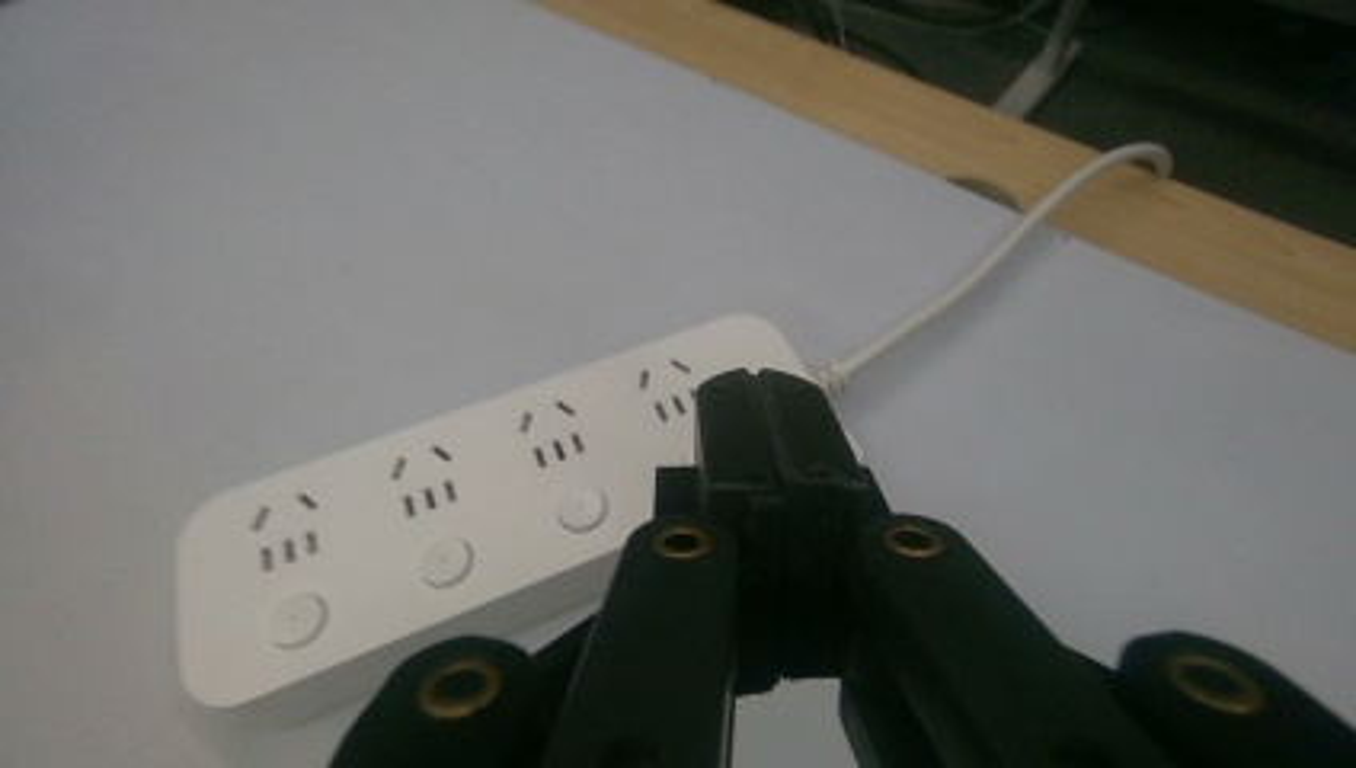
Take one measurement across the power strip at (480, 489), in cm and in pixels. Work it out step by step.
Real size ≈ 7.4 cm
Opposite edges: (453, 413), (530, 624)
Apparent size = √((530 - 453)² + (624 - 413)²) = 225 px
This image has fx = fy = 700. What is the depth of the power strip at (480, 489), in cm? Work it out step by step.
Depth = focal length · real size / apparent size = 700 · 7.4 / 225 = 23.0 cm
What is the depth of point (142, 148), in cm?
36.2
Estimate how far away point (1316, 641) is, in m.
0.224
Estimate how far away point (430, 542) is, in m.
0.210
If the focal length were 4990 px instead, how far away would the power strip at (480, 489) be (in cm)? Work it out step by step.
Depth = focal length · real size / apparent size = 4990 · 7.4 / 225 = 164.1 cm
